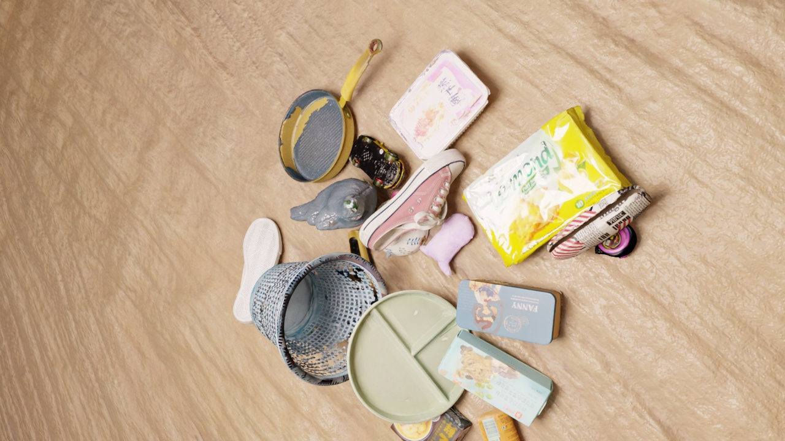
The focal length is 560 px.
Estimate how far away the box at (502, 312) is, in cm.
93.7
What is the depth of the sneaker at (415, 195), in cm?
97.9
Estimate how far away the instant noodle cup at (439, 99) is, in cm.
101.9
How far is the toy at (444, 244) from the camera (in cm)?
101.4
